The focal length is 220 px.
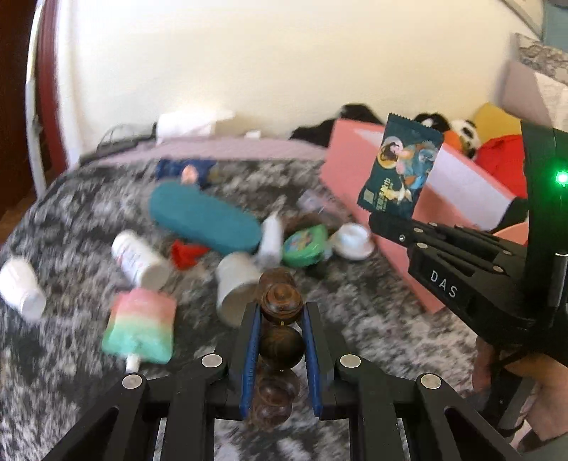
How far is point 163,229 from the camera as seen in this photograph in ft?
1.053

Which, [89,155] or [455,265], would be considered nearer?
[455,265]

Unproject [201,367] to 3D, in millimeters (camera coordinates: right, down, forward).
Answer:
(-26, 43, 71)

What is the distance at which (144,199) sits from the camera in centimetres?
36.6

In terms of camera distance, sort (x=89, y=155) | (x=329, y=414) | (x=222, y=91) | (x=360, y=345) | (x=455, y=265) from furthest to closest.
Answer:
1. (x=222, y=91)
2. (x=89, y=155)
3. (x=360, y=345)
4. (x=455, y=265)
5. (x=329, y=414)

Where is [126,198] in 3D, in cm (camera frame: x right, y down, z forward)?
(-26.5, -6.8, 36.5)

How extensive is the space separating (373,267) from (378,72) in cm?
65.3

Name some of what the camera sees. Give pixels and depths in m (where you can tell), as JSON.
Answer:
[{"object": "pink-green popsicle toy", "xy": [142, 328], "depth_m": 0.194}, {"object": "pink box", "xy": [355, 170], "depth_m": 0.381}, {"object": "packet", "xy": [399, 167]}]

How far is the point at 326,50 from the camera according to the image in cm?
55.0

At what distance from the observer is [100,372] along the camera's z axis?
0.523 ft

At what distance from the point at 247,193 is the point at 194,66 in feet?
1.458

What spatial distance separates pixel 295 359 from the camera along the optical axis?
10.5 cm

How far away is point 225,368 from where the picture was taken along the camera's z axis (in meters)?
0.073

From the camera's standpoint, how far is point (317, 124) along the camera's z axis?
0.701 metres

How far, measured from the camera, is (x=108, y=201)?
353 mm

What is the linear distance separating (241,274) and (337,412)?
0.182 metres

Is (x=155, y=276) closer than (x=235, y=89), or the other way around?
(x=155, y=276)

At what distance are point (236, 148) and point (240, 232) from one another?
0.340m
